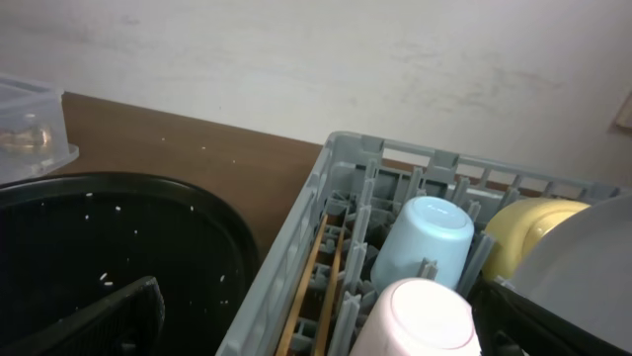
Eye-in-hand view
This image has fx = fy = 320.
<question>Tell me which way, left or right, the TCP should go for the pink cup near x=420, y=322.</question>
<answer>Right, as far as I can tell.</answer>
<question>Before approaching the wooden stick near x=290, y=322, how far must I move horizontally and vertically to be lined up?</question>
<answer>Correction is 19 mm left and 143 mm down.</answer>
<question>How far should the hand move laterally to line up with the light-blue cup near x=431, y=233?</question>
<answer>For the light-blue cup near x=431, y=233: 88 mm right.</answer>
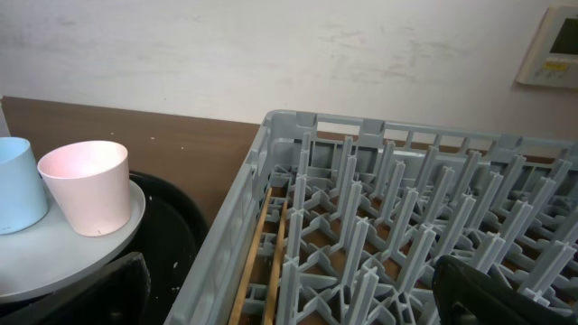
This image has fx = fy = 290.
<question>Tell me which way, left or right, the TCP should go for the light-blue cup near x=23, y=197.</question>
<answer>Left, as far as I can tell.</answer>
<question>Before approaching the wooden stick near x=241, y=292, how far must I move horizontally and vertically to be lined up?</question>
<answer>Correction is 40 mm left and 137 mm down.</answer>
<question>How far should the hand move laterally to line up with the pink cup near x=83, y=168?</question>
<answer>For the pink cup near x=83, y=168: 225 mm left.</answer>
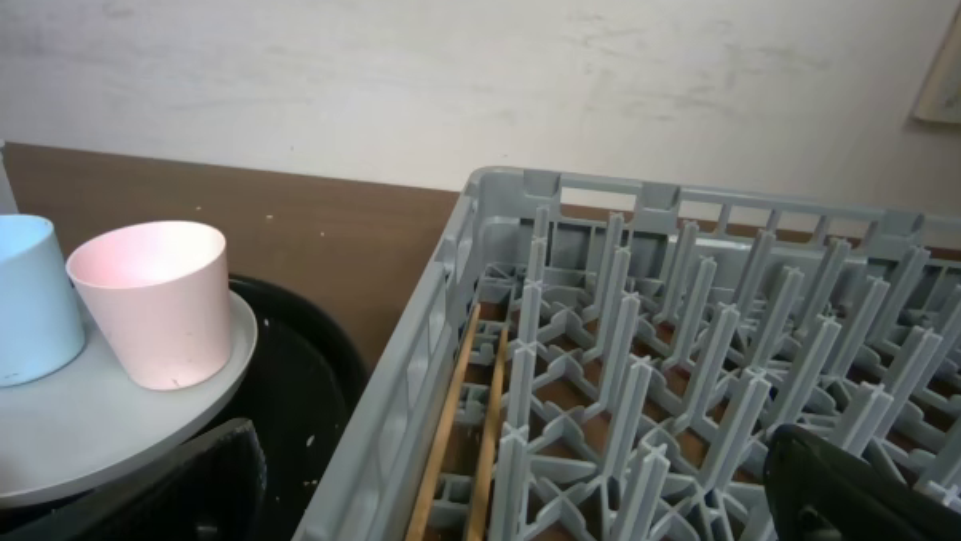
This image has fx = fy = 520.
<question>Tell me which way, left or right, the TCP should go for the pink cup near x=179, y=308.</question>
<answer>Left, as far as I can tell.</answer>
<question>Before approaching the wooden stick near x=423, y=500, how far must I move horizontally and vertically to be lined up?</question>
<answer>Correction is 40 mm left and 137 mm down.</answer>
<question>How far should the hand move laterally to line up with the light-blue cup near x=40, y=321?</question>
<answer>For the light-blue cup near x=40, y=321: 278 mm left.</answer>
